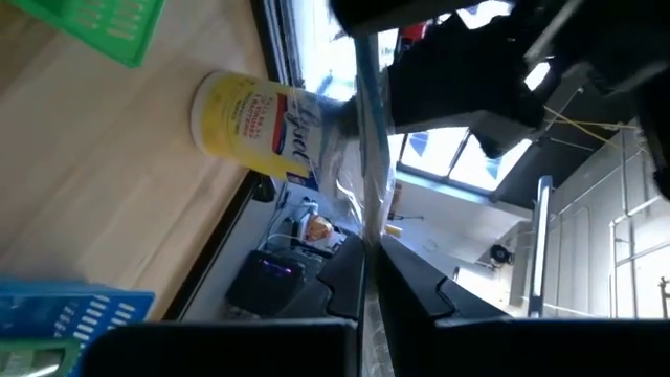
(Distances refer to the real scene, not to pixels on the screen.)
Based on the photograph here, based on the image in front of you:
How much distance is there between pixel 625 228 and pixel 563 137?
1.003 m

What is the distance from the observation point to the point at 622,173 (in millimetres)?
3202

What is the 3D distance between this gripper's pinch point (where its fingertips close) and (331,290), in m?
0.043

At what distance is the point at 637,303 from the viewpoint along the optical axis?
276.2cm

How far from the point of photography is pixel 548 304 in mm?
3756

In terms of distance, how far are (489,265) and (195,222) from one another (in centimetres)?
445.8

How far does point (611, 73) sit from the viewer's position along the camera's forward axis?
13.2cm

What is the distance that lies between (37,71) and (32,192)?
0.081 m

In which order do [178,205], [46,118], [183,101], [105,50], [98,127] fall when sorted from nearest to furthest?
[105,50] → [46,118] → [98,127] → [183,101] → [178,205]

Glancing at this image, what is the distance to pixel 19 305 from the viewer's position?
23.3 centimetres

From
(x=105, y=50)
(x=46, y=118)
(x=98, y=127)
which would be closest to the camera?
(x=105, y=50)

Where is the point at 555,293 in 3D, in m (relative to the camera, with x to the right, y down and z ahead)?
(2.343, 1.155, 3.695)

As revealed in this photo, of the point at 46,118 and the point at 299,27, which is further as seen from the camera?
the point at 299,27

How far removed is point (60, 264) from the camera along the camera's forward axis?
0.880 feet

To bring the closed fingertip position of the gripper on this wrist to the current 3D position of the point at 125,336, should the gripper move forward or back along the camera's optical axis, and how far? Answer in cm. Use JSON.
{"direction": "back", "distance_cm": 7.5}

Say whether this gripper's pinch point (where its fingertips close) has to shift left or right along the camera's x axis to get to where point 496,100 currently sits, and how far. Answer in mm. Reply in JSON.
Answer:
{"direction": "right", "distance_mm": 54}

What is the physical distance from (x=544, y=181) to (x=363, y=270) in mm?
4066

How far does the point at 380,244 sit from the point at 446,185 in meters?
4.100

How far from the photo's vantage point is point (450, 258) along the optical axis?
4.501 metres

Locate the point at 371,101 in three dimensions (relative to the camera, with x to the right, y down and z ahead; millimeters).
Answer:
(9, -26, 100)

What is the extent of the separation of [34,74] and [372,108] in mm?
238

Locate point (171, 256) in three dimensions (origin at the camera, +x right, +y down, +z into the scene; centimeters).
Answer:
(-20.9, 8.3, 41.5)

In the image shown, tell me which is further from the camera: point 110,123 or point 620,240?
point 620,240

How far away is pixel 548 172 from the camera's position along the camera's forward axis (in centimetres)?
367.3

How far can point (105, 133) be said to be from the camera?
27.5cm

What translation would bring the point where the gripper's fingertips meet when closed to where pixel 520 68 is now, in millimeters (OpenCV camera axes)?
(67, -70, 37)
